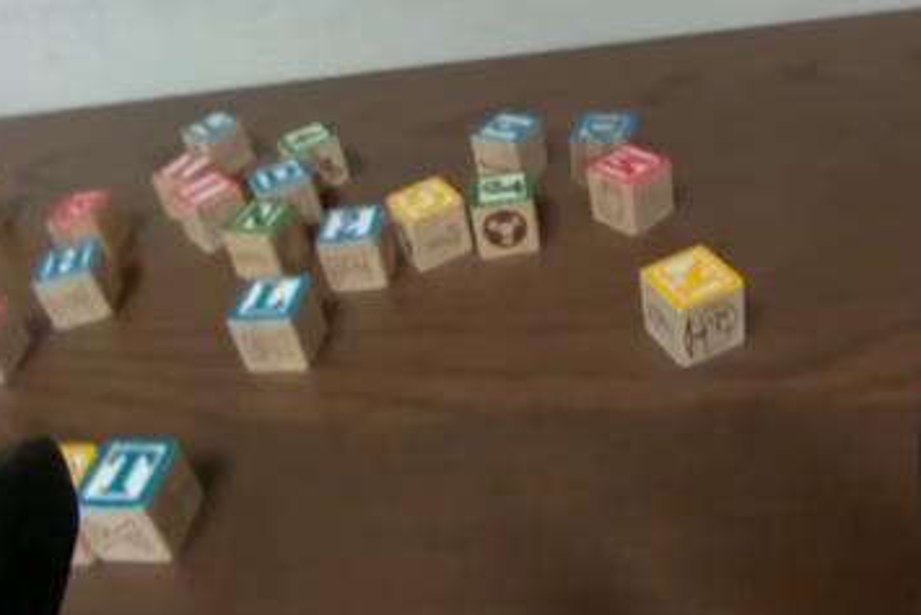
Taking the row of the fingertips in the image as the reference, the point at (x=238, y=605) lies below it.
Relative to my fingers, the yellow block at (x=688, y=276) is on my right.
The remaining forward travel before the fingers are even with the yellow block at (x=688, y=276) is 21.6 cm.
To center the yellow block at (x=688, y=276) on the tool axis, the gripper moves 8.2 cm right and 9.7 cm down.
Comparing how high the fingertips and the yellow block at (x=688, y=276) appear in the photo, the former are lower.
